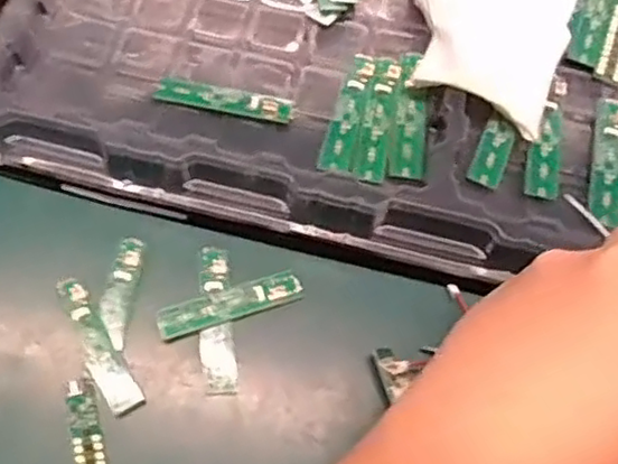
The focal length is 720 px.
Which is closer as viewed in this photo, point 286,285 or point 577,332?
point 577,332

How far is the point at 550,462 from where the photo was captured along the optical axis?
0.200 meters

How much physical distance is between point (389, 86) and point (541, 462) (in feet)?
0.916

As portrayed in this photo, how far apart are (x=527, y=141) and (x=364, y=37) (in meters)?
0.121

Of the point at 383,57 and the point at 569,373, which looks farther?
the point at 383,57

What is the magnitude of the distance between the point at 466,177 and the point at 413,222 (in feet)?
0.146

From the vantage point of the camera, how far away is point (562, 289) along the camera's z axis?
0.712 ft

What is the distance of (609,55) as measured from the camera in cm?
46.2

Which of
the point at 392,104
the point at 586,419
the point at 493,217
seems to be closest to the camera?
the point at 586,419

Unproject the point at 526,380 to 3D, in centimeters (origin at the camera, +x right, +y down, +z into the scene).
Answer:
(6.0, 4.1, 20.8)

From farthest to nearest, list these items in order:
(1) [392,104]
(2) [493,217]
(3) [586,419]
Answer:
(1) [392,104]
(2) [493,217]
(3) [586,419]

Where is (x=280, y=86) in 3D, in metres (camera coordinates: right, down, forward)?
(-0.018, -0.090, 0.441)

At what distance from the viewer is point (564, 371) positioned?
0.208 metres

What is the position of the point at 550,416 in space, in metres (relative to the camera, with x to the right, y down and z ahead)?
(0.065, 0.050, 0.204)

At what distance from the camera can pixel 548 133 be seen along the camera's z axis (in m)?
0.439

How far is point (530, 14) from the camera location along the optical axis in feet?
1.485

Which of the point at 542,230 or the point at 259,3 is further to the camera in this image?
the point at 259,3

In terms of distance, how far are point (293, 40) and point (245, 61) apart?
3.5cm

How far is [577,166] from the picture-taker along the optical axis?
43.2cm

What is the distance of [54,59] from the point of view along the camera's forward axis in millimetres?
437

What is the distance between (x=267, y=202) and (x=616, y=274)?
0.728ft

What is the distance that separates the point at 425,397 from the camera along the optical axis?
215 millimetres

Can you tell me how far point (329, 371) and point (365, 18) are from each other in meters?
0.245
